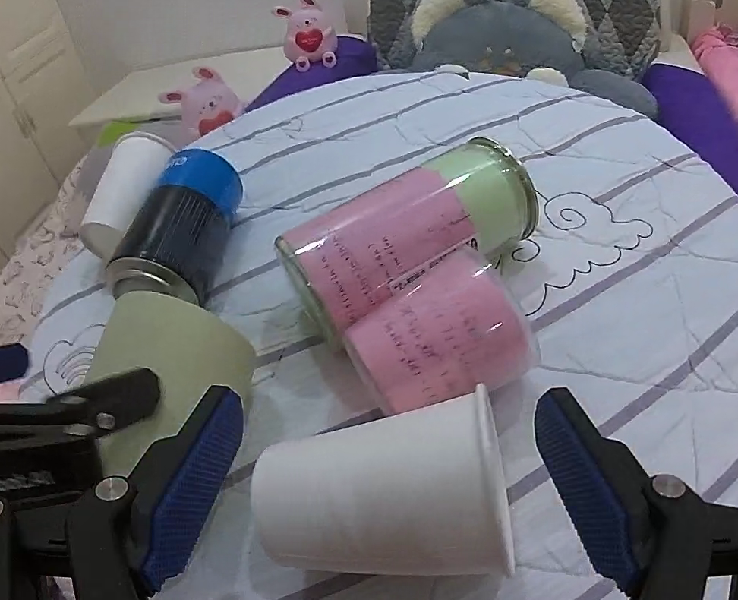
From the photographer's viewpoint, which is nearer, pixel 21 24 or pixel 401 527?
pixel 401 527

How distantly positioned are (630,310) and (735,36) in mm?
1105

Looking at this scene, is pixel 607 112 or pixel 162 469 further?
pixel 607 112

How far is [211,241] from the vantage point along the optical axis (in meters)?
0.284

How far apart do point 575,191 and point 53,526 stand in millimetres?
331

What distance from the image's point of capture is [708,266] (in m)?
0.234

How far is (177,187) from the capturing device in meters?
0.277

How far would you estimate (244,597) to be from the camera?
0.170m

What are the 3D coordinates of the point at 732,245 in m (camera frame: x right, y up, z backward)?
(0.240, 0.032, -0.240)

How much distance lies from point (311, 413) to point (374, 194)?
0.374 feet

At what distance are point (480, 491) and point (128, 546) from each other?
0.094 meters

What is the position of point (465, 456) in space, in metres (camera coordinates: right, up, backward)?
(0.028, -0.047, -0.132)

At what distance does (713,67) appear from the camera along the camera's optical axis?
2.319 ft

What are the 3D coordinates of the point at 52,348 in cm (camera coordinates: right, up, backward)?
(-22.9, -3.8, -28.2)

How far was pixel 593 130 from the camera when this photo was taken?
1.118ft

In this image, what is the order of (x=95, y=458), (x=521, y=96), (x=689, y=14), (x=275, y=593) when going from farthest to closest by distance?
(x=689, y=14)
(x=521, y=96)
(x=275, y=593)
(x=95, y=458)

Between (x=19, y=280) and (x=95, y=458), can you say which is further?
(x=19, y=280)

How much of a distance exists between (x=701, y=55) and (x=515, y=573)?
44.33 inches

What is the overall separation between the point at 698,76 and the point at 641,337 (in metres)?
0.816

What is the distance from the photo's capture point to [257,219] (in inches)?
13.24

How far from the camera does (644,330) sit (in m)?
0.219

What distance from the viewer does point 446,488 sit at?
0.129m

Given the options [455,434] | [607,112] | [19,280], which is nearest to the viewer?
[455,434]
